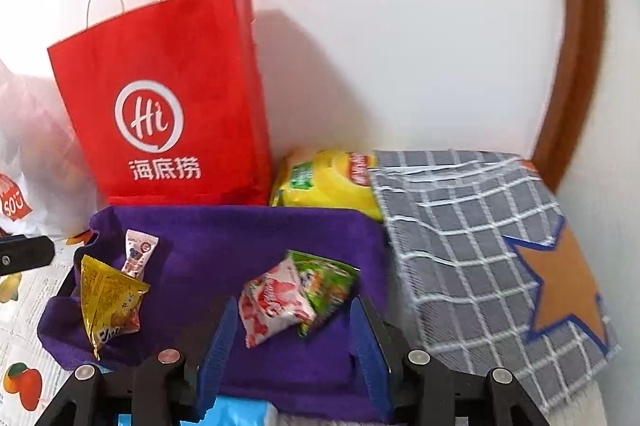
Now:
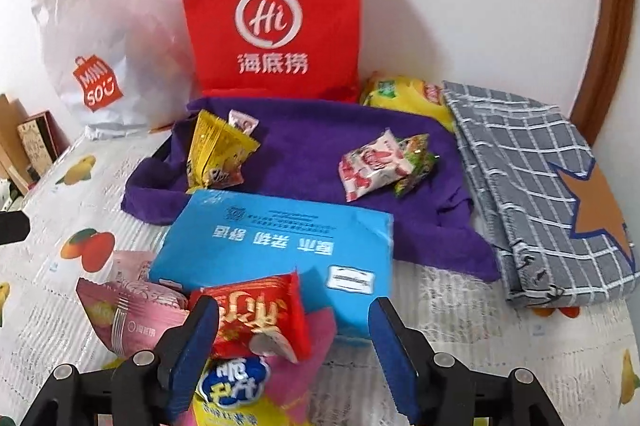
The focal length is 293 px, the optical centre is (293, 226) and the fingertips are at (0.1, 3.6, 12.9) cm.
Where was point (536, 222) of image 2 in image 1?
[481, 346]
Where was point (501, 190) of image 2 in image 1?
[437, 310]
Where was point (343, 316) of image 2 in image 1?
out of view
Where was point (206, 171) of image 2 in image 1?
[93, 333]
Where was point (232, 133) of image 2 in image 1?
[116, 280]
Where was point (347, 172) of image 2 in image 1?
[246, 308]
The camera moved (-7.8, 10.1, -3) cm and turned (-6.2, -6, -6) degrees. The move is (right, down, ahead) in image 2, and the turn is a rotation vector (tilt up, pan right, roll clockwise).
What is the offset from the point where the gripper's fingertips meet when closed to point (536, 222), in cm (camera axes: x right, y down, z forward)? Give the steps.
Same point in image 1: (481, 346)
Lens distortion: too large to triangulate
Depth by eye ≈ 21.5 cm
Right of the camera ≈ 24.1 cm
Down from the camera ≈ -0.4 cm
Offset = (right, down, depth) − fingertips = (24.1, -0.4, 21.5) − (0.1, 3.6, 12.9) = (24.0, -4.0, 8.6) cm
If I closed now, would that point be between the fingertips? no
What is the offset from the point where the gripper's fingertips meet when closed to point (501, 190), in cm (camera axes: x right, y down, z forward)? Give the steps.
Same point in image 1: (437, 310)
Lens distortion: too large to triangulate
Depth by eye ≈ 22.4 cm
Right of the camera ≈ 19.7 cm
Down from the camera ≈ -3.5 cm
Offset = (right, down, depth) − fingertips = (19.7, -3.5, 22.4) − (0.1, 3.6, 12.9) = (19.6, -7.1, 9.5) cm
If I closed now, would that point be between the fingertips? no
